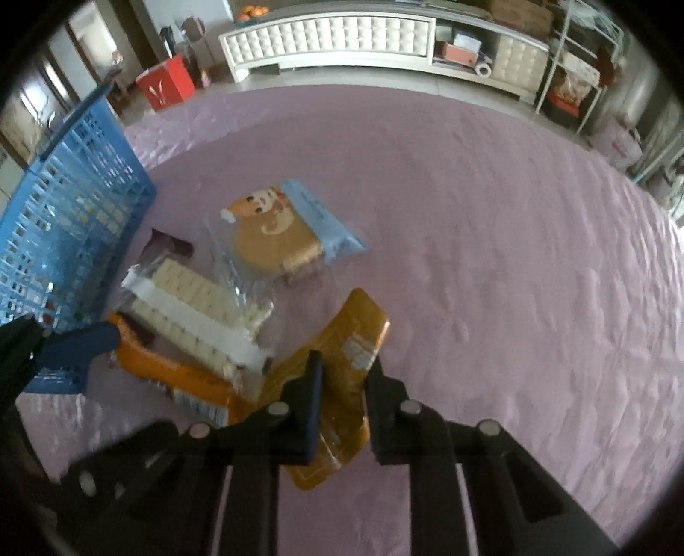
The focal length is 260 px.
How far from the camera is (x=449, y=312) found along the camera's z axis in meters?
0.132

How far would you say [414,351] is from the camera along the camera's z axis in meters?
0.127

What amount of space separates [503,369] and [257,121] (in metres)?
0.284

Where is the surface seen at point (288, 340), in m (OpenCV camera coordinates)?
(-0.029, 0.026, 0.133)

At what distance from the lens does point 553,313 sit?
123mm

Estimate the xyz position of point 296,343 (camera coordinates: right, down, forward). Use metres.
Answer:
(-0.024, 0.028, 0.133)

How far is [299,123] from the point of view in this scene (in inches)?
7.84

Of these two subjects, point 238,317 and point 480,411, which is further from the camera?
point 238,317

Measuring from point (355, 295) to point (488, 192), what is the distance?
128mm

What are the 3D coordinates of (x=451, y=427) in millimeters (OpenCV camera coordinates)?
(34, 44, 70)

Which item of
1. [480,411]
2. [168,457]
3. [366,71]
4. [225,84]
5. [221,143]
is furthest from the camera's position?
[225,84]

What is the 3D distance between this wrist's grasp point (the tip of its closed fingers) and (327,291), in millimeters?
39

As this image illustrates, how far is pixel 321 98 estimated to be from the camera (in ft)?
0.703

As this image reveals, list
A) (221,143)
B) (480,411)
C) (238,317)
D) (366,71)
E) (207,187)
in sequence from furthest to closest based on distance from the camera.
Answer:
(366,71), (221,143), (207,187), (238,317), (480,411)

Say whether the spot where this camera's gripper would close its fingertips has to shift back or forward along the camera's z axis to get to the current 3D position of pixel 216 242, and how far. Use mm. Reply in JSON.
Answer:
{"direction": "forward", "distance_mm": 30}

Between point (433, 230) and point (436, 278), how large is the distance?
0.104 ft

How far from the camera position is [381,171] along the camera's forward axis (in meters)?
0.169

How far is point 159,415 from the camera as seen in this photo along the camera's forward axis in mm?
122

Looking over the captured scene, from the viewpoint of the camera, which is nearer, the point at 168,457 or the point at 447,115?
the point at 168,457

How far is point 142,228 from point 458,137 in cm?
28.5

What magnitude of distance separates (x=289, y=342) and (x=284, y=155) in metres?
0.145

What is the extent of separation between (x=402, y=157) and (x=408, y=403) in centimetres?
16.7

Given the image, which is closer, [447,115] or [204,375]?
[204,375]

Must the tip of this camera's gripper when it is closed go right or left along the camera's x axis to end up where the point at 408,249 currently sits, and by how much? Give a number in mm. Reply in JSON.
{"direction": "right", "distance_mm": 36}

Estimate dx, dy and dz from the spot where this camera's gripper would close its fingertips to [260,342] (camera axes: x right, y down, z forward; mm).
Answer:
(-46, -8, 5)

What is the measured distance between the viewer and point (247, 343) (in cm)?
12.9

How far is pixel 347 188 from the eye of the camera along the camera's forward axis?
166mm
